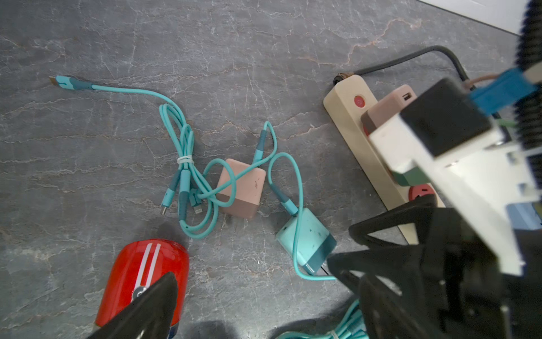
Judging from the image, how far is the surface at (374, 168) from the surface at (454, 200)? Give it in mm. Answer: 131
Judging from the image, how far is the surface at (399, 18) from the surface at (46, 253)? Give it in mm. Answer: 531
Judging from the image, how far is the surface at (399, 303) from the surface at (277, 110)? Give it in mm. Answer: 201
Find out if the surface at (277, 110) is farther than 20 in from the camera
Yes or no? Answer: No.
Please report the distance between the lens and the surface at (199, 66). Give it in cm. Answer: 22.0
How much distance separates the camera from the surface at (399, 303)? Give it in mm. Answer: 71
